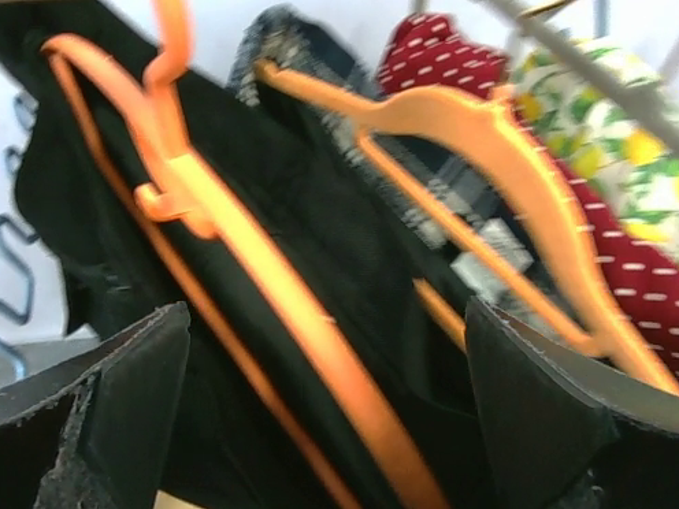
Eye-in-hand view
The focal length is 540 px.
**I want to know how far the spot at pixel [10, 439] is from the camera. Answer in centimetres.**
Roughly 6.9 cm.

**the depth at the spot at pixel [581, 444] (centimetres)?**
8.3 cm or so.

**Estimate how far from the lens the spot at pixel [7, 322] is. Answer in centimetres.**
64.5 cm.

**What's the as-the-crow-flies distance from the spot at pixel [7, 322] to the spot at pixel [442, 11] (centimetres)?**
~60.3 cm

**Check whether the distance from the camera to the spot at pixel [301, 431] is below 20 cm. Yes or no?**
yes

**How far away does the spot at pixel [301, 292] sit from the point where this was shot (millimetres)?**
The camera is 153 mm from the spot at pixel [301, 292].

